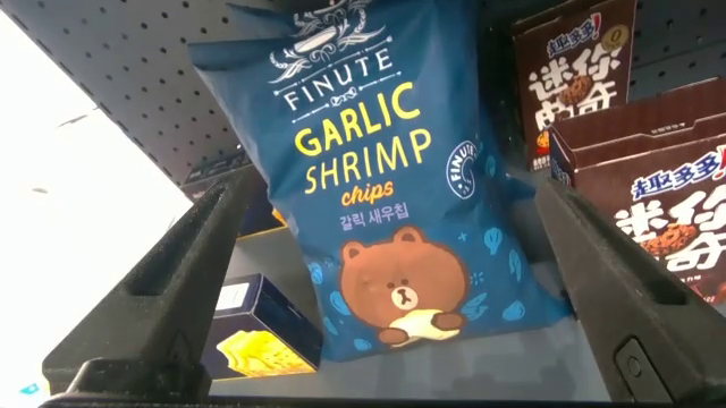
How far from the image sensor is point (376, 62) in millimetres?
214

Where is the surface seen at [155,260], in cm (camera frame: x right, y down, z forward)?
(-4.6, 1.2, 8.5)

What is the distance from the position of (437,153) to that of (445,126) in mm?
15

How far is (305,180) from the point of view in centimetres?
24.6

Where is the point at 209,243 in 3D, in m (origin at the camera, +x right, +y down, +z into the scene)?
(-0.037, 0.009, 0.092)

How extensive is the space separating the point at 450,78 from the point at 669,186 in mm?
122

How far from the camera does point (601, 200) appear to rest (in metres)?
0.194

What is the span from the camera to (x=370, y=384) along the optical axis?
0.996ft

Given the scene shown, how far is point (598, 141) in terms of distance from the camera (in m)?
0.190

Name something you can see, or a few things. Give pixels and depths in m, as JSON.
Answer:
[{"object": "chips bag", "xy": [374, 194], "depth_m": 0.223}]

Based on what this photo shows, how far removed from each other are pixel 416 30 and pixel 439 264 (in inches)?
5.32

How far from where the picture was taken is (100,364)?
2.47 inches

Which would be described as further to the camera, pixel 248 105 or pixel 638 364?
pixel 248 105

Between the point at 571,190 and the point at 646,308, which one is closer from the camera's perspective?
the point at 646,308

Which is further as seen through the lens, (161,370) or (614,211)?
(614,211)

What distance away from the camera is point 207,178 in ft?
1.433

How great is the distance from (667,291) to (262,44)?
22.7 cm

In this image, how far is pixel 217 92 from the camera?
24.5 centimetres
